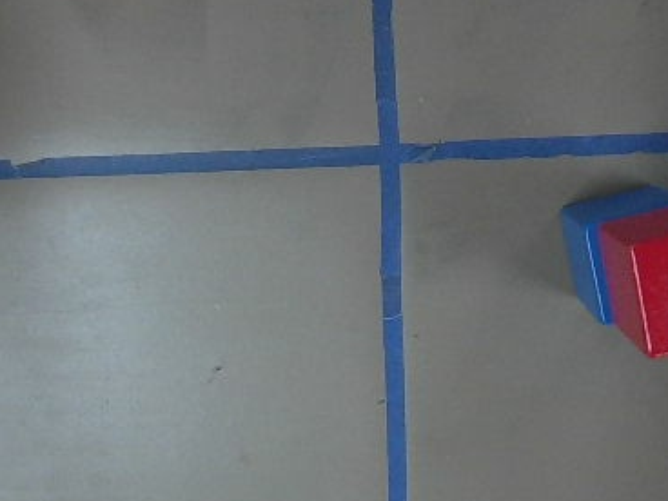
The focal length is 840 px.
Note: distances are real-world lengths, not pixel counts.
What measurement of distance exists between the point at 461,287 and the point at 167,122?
6.70 inches

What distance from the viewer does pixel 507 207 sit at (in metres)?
0.424

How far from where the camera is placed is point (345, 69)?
0.414m

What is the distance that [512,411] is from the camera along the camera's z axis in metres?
0.446

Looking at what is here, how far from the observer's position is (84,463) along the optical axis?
18.19 inches

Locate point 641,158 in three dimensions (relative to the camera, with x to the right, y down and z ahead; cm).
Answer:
(15.2, -4.5, 41.7)

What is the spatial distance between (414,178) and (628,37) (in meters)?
0.122

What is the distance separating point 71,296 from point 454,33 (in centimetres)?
23.6

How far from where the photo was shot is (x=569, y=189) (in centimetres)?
42.1

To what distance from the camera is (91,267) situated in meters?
0.439

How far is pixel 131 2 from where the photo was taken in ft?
1.350

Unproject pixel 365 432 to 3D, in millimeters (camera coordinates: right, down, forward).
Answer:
(17, 98, 452)

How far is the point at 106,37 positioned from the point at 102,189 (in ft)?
0.246

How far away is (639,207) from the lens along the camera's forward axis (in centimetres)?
38.7

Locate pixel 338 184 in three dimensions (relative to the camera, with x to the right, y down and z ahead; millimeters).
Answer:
(2, -33, 425)

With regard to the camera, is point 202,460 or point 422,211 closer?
point 422,211

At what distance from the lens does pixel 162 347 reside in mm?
447

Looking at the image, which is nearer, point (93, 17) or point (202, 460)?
point (93, 17)

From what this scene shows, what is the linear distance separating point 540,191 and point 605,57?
0.233ft

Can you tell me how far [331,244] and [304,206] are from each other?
0.079ft
